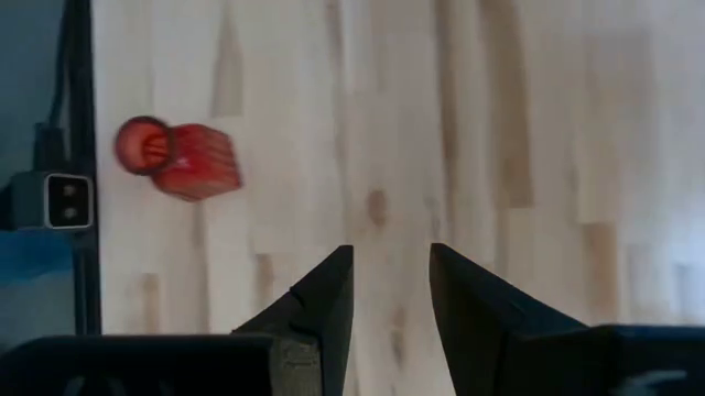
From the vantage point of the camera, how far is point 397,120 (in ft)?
1.099

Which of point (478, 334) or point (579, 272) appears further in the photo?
point (579, 272)

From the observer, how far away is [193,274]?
1.052ft

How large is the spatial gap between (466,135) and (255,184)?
20.2 cm

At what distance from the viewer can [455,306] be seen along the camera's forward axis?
0.083 meters

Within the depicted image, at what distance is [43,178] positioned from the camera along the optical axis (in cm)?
26.4

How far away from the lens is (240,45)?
329mm

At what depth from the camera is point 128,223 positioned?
31.9 cm

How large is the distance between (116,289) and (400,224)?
262mm

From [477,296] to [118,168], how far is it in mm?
348

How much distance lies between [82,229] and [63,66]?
15.1 cm

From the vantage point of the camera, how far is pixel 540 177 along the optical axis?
0.340 metres

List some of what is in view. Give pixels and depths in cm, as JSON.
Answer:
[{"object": "red vase", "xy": [181, 157], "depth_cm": 24.3}]

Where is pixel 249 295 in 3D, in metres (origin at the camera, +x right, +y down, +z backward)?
(-0.099, 0.088, -0.323)

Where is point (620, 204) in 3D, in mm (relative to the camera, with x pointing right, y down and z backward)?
(254, 6, -344)

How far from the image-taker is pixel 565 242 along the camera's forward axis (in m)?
0.340

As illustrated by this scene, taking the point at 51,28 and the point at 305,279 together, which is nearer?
the point at 305,279
